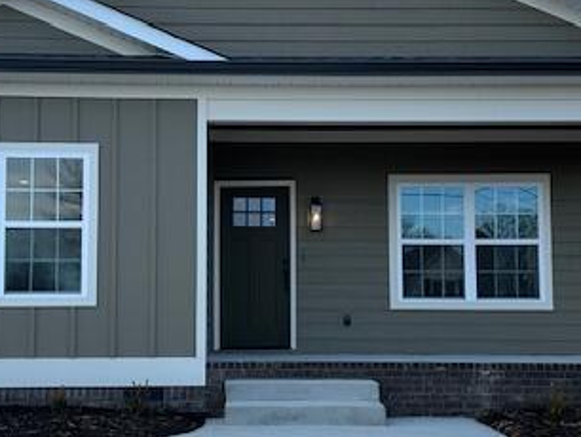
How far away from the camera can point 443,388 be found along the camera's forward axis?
8.98 metres

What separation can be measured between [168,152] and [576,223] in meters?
5.14

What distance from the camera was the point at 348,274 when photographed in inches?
424

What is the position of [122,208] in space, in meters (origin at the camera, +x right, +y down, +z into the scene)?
(-1.63, -0.10, 8.66)

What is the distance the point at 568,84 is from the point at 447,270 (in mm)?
2711

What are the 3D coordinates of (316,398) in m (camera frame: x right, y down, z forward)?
(0.24, 1.71, 8.49)

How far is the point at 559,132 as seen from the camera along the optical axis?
1088 centimetres

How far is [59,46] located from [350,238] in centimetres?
402

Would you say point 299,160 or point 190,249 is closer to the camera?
point 190,249

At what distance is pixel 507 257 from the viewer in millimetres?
10880

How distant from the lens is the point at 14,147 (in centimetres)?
864

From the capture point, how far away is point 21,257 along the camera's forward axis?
28.1 feet

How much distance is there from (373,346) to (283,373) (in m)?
2.13

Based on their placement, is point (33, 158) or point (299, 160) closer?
point (33, 158)

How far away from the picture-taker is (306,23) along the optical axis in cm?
995

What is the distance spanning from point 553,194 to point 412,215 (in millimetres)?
1693

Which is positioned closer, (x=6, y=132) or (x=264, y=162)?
(x=6, y=132)

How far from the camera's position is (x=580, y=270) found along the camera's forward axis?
10844 mm

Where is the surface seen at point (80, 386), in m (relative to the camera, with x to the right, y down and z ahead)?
(-2.01, 1.61, 8.44)

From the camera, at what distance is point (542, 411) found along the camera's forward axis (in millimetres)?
8785

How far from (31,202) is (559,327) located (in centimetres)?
625
